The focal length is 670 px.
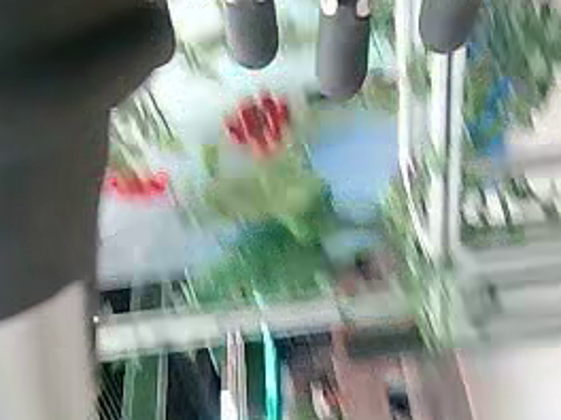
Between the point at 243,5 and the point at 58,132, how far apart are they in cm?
11.3

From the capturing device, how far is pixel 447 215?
3.211ft

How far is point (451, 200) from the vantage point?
0.961 metres

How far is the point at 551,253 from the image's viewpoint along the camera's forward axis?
1.054m

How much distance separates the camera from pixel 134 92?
0.064m

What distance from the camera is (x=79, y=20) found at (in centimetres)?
5.7

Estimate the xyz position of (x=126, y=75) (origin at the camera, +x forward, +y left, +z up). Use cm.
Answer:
(6.1, 1.4, 1.2)

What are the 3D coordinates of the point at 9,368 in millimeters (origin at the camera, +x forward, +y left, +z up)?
(66, 27, -16)

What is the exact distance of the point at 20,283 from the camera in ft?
0.207

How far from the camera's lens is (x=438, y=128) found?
889mm

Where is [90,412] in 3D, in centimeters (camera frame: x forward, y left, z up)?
(7.9, 2.2, -2.4)

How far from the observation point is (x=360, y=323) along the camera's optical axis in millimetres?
1222

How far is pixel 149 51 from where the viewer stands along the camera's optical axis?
0.206ft
